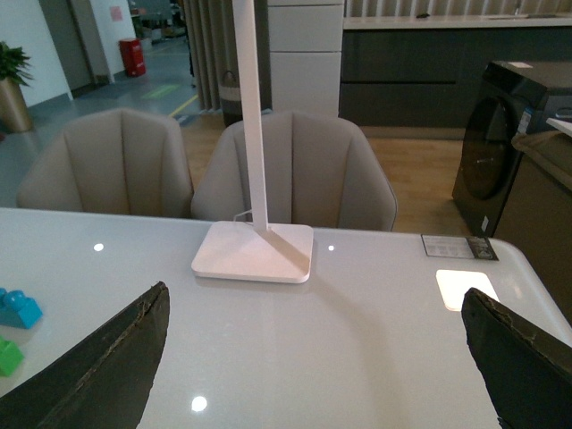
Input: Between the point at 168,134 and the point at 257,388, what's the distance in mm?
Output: 703 mm
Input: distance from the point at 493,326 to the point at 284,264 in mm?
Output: 592 mm
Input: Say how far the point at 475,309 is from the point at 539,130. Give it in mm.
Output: 1860 mm
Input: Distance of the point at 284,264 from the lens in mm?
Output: 671 mm
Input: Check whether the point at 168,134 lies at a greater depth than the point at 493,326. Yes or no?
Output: Yes
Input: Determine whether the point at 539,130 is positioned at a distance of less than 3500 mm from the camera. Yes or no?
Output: Yes
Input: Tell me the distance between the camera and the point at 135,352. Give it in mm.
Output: 80 mm
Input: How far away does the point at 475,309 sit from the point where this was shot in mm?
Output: 93 mm
